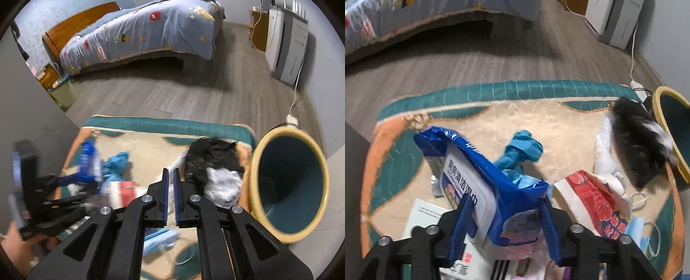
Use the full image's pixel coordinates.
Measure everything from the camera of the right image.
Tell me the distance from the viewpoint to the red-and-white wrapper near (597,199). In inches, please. 5.7in
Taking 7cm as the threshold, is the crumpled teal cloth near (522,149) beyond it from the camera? yep
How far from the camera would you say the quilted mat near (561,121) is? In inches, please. 9.4in
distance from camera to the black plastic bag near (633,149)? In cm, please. 20.0cm
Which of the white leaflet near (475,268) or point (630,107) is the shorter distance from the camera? the white leaflet near (475,268)
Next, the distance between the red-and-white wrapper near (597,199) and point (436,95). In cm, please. 26.1cm
